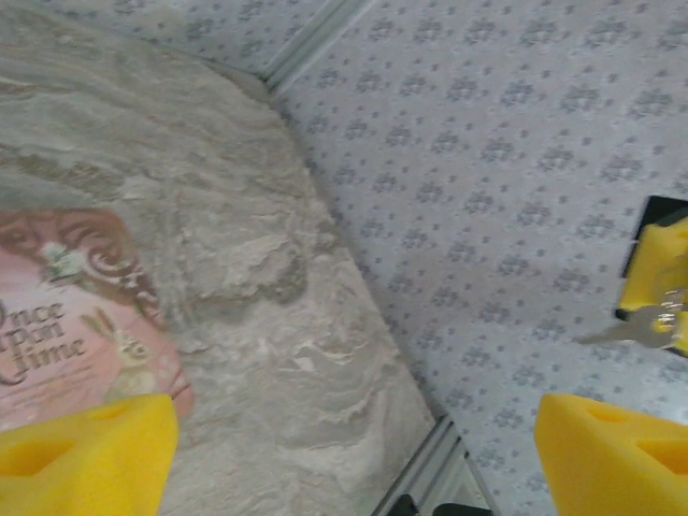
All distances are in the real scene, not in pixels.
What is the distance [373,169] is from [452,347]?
0.35m

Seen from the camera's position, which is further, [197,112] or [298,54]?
[298,54]

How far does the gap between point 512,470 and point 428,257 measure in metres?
0.40

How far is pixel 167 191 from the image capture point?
1.660 feet

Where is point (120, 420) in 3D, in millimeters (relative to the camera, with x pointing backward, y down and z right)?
(-76, 29, -41)

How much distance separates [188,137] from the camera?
577mm

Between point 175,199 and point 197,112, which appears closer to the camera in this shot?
point 175,199

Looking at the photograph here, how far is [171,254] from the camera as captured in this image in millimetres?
471

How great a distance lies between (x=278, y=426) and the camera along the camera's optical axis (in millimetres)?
476

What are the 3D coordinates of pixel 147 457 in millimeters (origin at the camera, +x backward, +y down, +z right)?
(-82, 39, -40)

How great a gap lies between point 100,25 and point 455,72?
518 mm

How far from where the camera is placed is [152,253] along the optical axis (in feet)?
1.48

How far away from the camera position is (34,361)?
25.7 centimetres

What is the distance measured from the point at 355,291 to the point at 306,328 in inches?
6.04

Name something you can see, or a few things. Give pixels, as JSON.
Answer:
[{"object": "key", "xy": [634, 326]}]

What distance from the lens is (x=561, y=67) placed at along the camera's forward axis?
607 mm

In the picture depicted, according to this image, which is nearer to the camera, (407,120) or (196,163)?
(196,163)

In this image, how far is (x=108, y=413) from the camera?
81mm
